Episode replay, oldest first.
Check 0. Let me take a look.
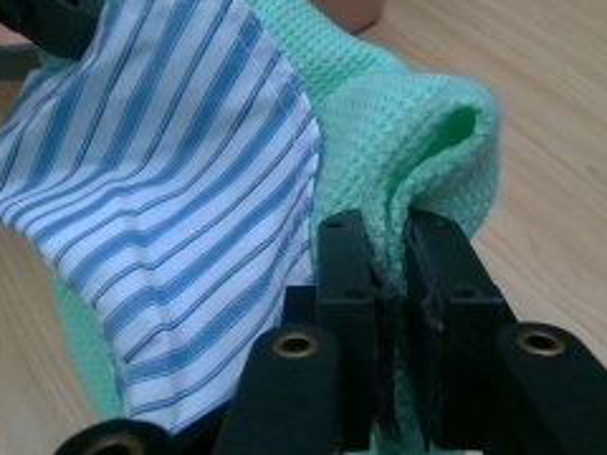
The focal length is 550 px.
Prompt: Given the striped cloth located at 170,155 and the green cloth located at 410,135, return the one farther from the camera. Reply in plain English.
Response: It would be the striped cloth.

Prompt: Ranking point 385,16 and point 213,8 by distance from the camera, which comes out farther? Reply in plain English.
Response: Point 385,16 is further.

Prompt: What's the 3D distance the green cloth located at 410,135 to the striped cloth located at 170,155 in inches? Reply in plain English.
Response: That's roughly 2.9 in.

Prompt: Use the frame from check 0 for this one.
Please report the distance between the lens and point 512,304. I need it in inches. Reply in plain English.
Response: 9.8 in or so.

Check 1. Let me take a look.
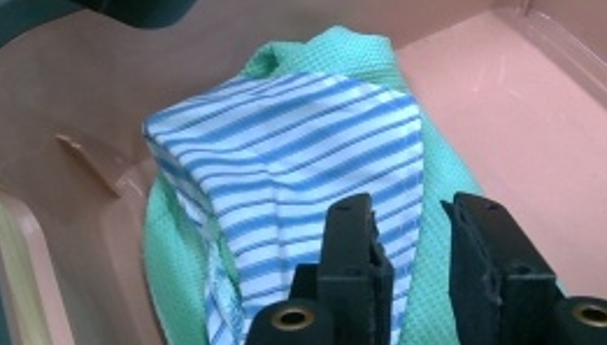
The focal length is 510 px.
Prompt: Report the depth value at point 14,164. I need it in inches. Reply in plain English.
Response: It's roughly 7.0 in from the lens.

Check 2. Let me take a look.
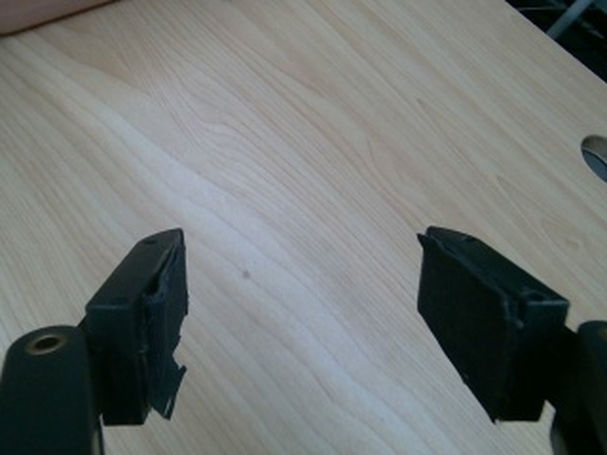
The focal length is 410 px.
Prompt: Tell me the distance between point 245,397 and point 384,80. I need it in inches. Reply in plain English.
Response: That's roughly 9.0 in.

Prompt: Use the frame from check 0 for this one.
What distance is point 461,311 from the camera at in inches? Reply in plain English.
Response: I'd estimate 2.9 in.

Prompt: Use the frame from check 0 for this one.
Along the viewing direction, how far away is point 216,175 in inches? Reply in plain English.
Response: The depth is 5.5 in.

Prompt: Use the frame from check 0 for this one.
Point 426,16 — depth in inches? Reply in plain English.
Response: It's 14.9 in away.

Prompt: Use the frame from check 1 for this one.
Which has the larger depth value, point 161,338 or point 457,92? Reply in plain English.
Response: Probably point 457,92.

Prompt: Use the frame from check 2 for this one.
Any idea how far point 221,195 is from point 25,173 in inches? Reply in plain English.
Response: approx 3.8 in

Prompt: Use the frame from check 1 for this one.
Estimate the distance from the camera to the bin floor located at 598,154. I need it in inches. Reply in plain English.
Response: Depth: 8.3 in.

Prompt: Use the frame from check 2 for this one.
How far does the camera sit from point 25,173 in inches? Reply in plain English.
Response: Roughly 7.5 in from the viewpoint.

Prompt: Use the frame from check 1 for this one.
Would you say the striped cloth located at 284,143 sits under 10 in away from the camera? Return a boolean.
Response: true

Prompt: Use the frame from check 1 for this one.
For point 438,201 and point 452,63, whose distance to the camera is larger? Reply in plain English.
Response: Point 452,63, I'd say.

